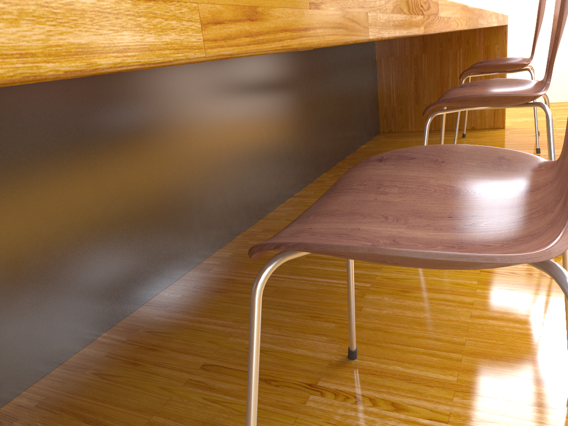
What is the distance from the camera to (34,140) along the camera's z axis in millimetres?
942

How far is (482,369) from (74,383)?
76 cm

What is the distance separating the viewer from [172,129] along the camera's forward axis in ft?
4.28

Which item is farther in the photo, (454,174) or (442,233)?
(454,174)

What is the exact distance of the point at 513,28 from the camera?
11.3 ft

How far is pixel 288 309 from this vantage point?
1125mm

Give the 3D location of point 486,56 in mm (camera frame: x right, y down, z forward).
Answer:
(1124, -869, 2728)

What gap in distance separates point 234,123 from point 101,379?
0.90 m

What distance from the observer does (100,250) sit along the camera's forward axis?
1098 mm

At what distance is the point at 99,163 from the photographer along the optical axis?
1087 mm

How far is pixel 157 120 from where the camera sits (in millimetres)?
1250

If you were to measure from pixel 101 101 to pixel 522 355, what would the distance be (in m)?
0.99

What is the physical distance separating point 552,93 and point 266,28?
12.5 ft

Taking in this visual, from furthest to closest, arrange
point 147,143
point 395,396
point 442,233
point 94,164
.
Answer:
1. point 147,143
2. point 94,164
3. point 395,396
4. point 442,233

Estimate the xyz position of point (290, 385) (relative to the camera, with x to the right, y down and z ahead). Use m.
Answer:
(0.01, 0.30, 0.87)

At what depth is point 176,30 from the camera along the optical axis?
0.62 ft

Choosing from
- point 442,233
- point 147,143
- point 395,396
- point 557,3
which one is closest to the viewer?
point 442,233

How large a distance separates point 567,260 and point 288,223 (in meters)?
1.09

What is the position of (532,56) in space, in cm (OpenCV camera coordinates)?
(110, -70, 218)

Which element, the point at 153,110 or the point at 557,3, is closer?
the point at 153,110

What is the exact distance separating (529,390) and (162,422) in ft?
1.96

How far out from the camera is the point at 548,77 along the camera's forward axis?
1.22 metres
